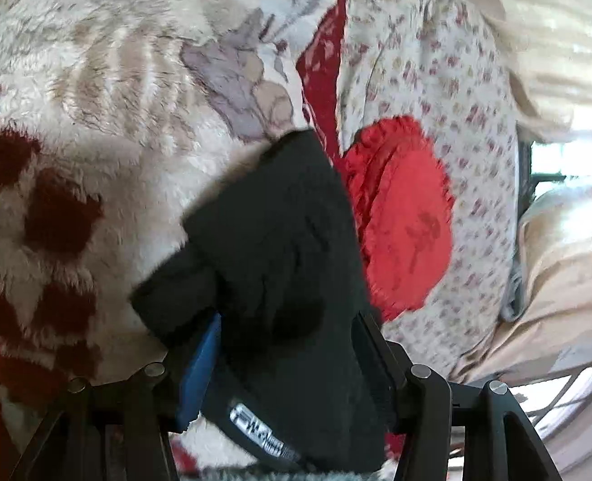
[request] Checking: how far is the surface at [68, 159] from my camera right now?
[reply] 69 mm
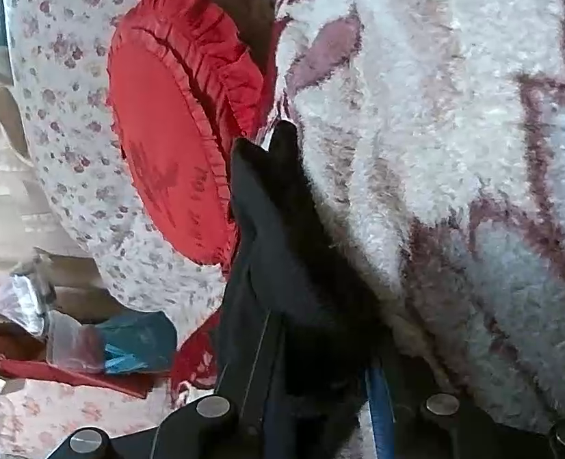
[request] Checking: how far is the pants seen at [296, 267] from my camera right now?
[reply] 123 mm
